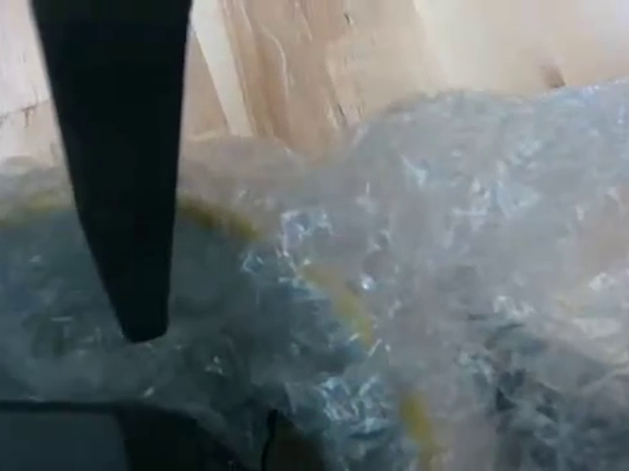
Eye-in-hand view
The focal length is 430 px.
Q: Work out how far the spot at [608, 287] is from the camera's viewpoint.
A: I'd say 16.0 centimeters.
